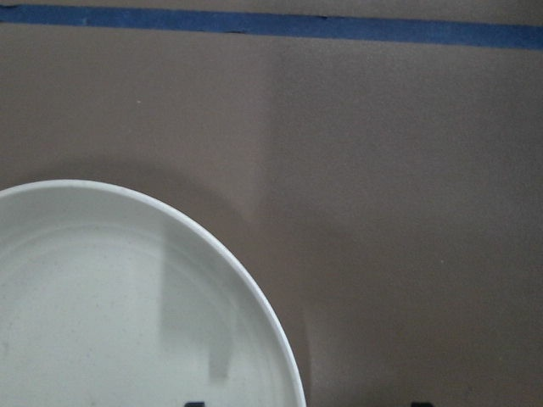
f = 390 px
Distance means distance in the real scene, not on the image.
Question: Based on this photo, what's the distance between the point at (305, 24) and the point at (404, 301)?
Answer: 130 mm

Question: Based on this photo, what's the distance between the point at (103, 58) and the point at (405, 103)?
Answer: 143 mm

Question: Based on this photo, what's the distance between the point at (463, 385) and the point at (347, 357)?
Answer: 49 mm

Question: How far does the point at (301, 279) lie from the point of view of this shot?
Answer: 174 mm

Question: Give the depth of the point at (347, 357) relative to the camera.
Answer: 171 mm

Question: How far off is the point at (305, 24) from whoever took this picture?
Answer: 176 mm

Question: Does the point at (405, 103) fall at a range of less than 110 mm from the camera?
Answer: no

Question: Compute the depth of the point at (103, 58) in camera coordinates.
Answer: 190 mm

